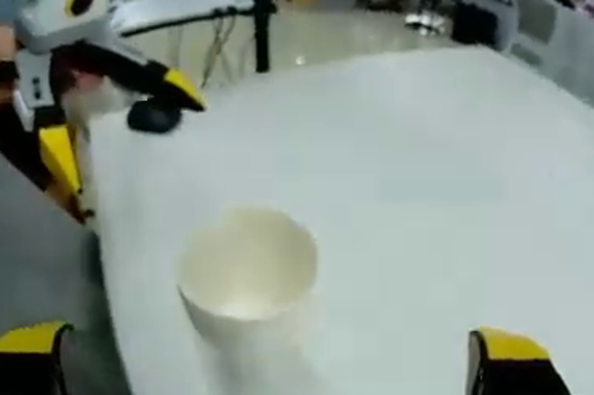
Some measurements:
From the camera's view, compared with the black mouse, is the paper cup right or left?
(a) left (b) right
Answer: b
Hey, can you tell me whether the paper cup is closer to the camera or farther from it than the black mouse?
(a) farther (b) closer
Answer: b
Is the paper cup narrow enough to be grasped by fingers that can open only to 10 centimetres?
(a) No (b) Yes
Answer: b
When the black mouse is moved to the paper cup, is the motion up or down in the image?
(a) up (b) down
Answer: b
